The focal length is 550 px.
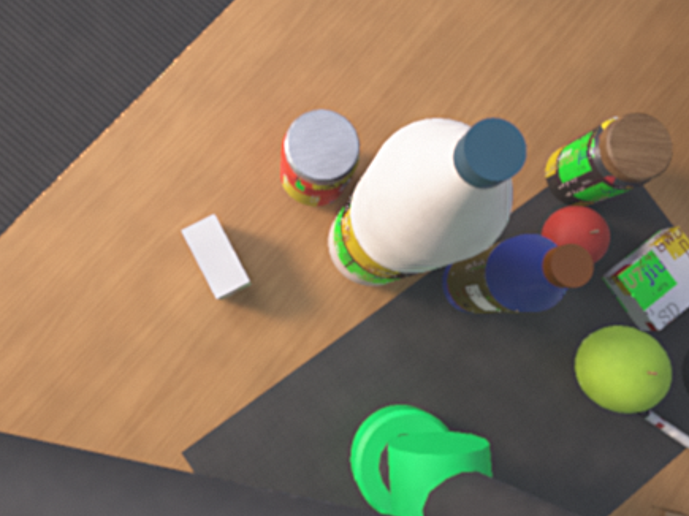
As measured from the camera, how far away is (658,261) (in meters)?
0.567

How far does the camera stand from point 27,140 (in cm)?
126.0

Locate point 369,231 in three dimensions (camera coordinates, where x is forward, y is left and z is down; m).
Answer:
(0.355, -0.016, -0.017)

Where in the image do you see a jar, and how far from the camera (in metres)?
[610, 160], 0.486 metres

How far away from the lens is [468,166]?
0.253m

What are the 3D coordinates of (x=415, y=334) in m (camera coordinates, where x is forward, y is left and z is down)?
(0.555, -0.071, 0.077)

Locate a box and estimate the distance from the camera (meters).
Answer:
(661, 279), 0.566 meters

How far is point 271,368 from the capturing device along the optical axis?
532 mm

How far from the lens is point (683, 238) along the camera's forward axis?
57.4cm

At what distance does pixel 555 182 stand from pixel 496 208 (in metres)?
0.309

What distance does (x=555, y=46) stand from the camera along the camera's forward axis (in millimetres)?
612

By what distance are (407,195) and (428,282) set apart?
27.4 centimetres

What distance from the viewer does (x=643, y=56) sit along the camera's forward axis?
625 millimetres

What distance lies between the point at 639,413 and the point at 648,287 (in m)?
0.129

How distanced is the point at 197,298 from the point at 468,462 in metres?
0.290

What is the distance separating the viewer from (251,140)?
1.819 feet
